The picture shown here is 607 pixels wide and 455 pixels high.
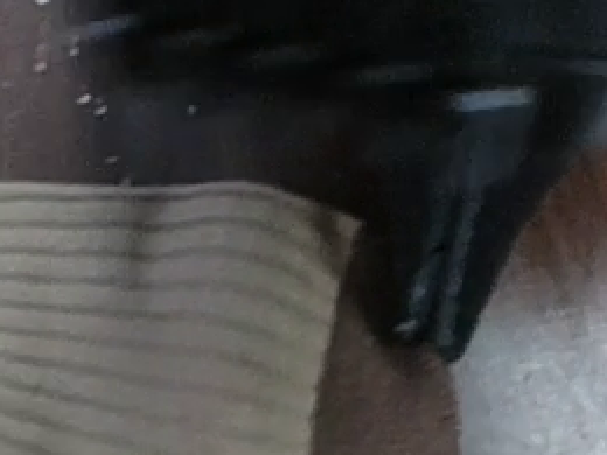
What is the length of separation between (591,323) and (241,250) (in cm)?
7.6

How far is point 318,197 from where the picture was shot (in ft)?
0.572

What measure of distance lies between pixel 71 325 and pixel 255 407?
0.148 feet

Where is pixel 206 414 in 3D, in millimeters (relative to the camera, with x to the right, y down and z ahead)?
(-20, 37, 154)

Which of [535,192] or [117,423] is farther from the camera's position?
[117,423]

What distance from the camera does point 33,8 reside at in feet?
0.680

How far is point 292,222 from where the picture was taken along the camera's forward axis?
17.0 centimetres

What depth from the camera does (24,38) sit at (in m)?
0.203

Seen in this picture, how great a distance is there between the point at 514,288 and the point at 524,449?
3.4 cm

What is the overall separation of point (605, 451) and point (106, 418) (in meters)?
0.103

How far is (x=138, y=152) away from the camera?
0.600 ft

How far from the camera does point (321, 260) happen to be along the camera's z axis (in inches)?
6.49

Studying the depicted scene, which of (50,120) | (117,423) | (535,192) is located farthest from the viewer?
(50,120)

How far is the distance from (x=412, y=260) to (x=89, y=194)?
8.2 cm

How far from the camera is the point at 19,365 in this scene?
6.39 inches

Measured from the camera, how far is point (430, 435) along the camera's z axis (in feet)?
0.492

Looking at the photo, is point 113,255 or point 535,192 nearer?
point 535,192

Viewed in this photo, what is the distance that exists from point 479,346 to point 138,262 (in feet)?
0.247

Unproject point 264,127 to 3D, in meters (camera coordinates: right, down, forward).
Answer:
(-0.009, -0.024, 0.183)

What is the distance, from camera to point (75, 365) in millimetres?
161

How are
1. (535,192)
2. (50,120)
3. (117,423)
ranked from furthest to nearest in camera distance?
(50,120)
(117,423)
(535,192)

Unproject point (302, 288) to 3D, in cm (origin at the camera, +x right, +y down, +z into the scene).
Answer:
(0.0, 1.3, 16.2)

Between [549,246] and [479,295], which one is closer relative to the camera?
[479,295]
